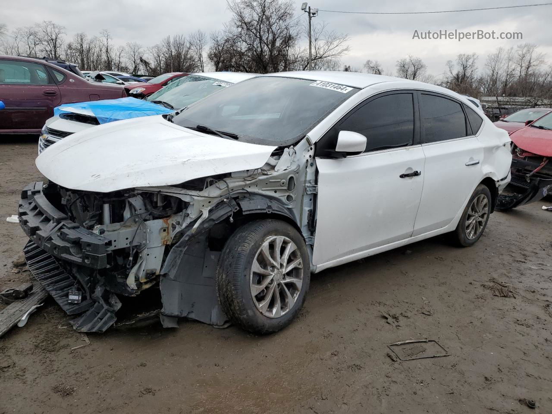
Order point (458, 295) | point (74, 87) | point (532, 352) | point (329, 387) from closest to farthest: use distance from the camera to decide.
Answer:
point (329, 387)
point (532, 352)
point (458, 295)
point (74, 87)

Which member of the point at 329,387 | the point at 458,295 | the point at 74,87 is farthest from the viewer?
the point at 74,87

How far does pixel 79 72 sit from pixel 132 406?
373 inches

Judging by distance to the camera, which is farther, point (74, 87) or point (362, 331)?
point (74, 87)

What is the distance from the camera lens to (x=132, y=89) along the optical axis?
11.0 metres

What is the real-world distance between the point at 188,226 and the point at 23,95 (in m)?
7.37

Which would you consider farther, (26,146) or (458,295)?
(26,146)

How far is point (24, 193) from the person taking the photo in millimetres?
3305

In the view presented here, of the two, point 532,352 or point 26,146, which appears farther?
point 26,146

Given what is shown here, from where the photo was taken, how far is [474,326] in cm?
336

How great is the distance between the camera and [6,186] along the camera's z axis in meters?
6.22

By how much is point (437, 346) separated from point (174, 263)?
1885mm

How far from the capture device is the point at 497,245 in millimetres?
5281

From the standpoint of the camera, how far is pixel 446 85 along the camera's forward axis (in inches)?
1374

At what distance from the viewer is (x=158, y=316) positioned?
2891mm

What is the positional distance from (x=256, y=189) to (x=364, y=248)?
3.93 ft

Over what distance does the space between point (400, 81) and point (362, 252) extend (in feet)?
5.13

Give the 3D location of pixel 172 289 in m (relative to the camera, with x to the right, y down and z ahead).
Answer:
(-0.65, 0.52, 2.78)

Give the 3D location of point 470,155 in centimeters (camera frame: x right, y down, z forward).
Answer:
(194, -51, 439)

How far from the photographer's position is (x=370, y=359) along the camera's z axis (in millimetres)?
2852

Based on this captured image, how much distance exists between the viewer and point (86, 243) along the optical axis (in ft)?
8.07

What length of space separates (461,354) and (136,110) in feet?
15.7

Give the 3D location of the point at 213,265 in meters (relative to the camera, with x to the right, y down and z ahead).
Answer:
(-0.42, 0.39, 2.94)
